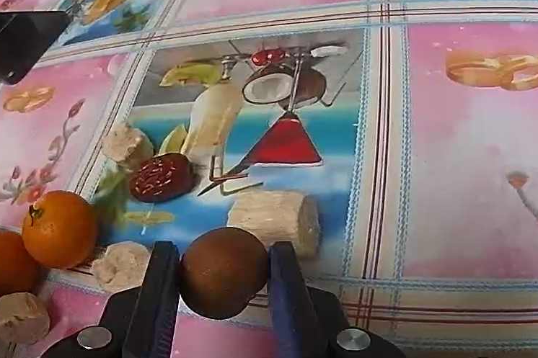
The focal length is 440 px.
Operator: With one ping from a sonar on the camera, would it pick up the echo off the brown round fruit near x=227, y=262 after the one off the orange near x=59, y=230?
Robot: no
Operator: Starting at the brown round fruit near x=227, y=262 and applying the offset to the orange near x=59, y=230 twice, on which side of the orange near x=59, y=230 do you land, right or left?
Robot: left
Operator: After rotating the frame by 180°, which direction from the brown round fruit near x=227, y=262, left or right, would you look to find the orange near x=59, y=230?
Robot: right
